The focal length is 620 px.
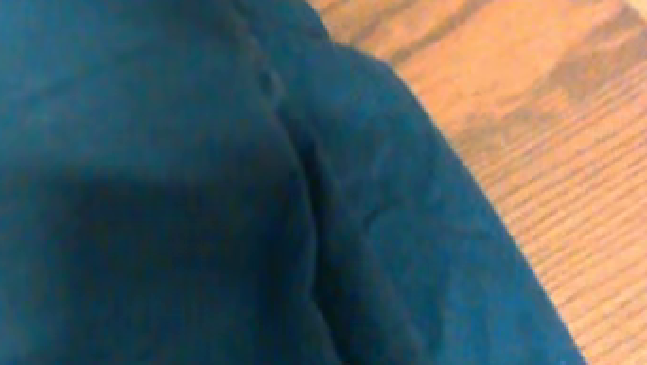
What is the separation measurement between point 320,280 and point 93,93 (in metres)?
0.073

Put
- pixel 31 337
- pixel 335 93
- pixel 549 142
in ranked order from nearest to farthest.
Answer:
pixel 31 337
pixel 335 93
pixel 549 142

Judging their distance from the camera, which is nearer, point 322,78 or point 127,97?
point 127,97

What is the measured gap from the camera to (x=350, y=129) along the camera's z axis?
176 mm

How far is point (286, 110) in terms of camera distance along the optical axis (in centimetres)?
15.8

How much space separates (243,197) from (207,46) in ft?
0.129

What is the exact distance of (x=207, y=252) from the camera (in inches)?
5.76

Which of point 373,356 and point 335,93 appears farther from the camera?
point 335,93

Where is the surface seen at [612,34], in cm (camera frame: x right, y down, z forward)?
(10.8, -5.6, 25.7)

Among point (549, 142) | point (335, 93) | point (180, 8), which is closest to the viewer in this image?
point (180, 8)

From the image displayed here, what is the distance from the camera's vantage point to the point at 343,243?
157 mm

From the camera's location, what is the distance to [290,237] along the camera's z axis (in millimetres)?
152

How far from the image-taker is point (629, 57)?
25.4 centimetres

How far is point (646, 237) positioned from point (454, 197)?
3.42 inches

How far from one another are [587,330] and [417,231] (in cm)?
7.7

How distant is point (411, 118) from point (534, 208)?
0.212 ft

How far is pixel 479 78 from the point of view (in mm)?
238

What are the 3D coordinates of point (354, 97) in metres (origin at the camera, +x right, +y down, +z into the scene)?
(0.008, -0.024, 0.181)

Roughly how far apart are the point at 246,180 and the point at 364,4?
117 mm

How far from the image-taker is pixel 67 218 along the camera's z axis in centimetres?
13.8

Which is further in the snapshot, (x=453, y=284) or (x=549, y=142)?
(x=549, y=142)

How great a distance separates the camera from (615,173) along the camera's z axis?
0.234 meters

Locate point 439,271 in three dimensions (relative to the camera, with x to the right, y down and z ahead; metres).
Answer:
(0.030, 0.024, 0.168)
